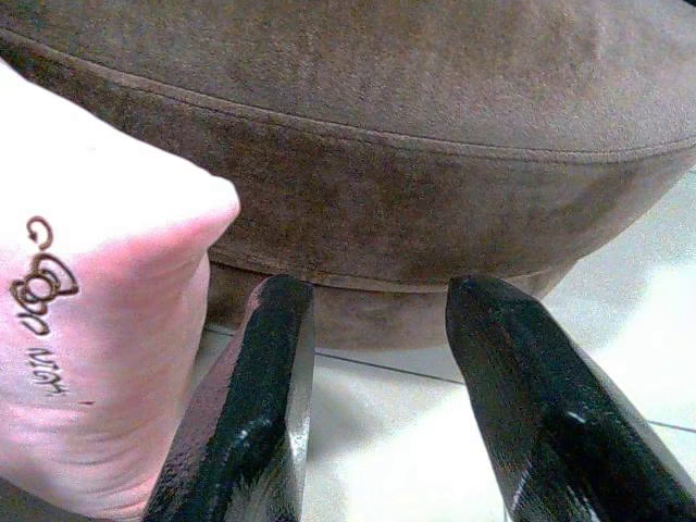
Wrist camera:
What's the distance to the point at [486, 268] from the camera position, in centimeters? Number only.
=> 34
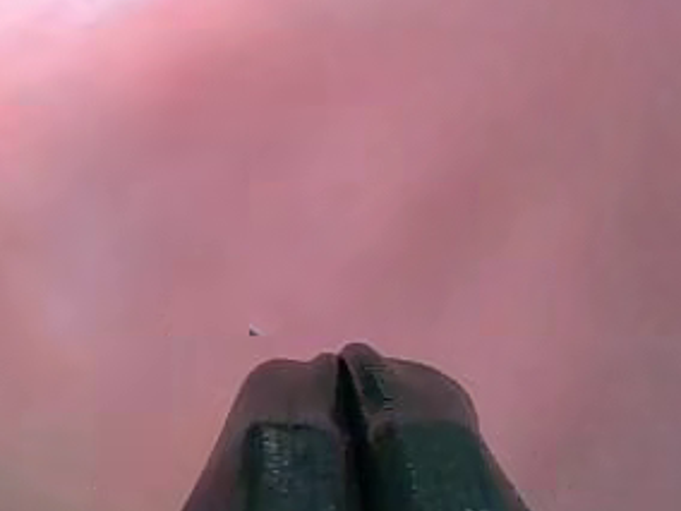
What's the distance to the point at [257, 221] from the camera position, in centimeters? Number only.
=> 16
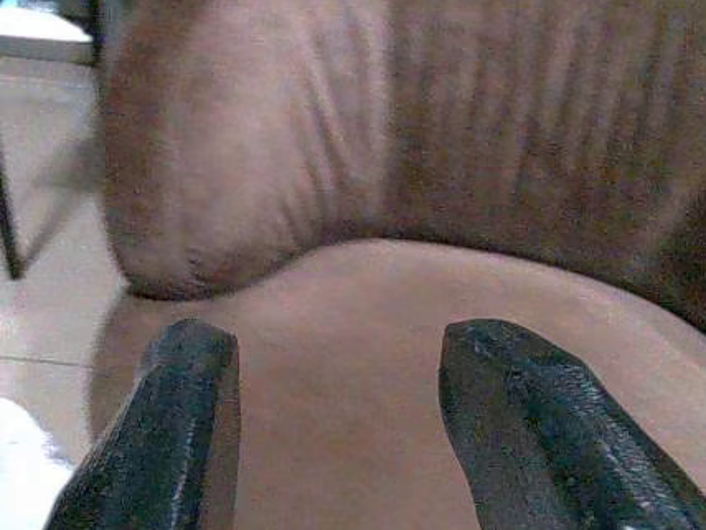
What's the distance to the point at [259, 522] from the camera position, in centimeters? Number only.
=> 47
